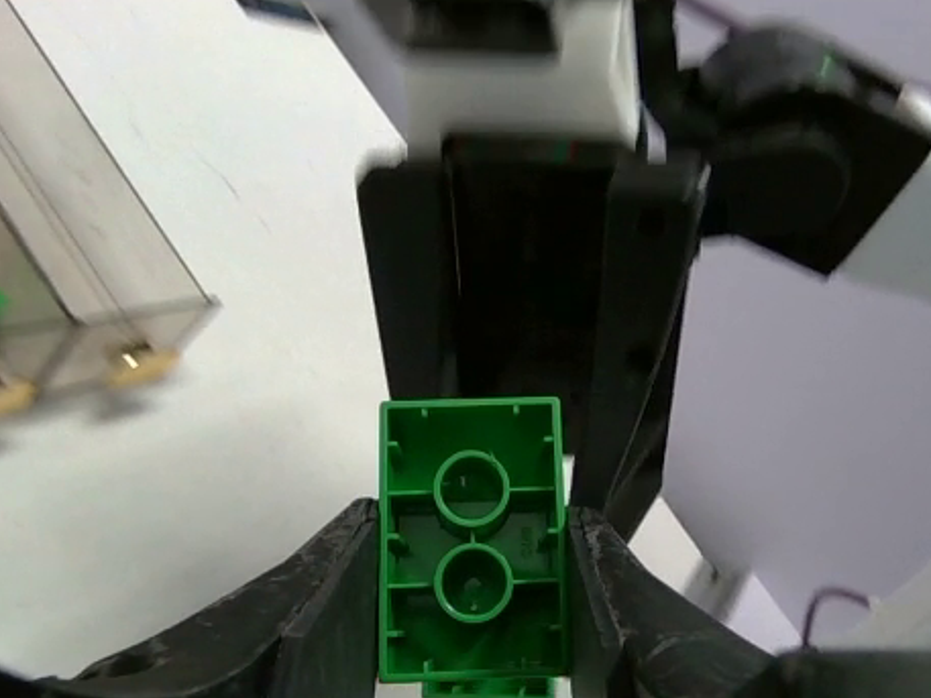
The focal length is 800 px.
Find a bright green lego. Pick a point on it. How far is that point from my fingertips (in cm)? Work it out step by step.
Where the fingertips would meet: at (477, 522), depth ~ 14.9 cm
Bright green lego: at (473, 511), depth ~ 14.5 cm
Forward = object depth - fingertip depth = 14.5 - 14.9 = -0.4 cm
Right of the fingertips ~ -0.1 cm
Down from the fingertips ~ -0.2 cm
Total distance = sqrt(forward**2 + right**2 + down**2) = sqrt((-0.4)**2 + (-0.1)**2 + (-0.2)**2) = 0.5 cm
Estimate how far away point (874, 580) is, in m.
0.792
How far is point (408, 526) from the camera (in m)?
0.143
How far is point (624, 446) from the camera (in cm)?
19.8
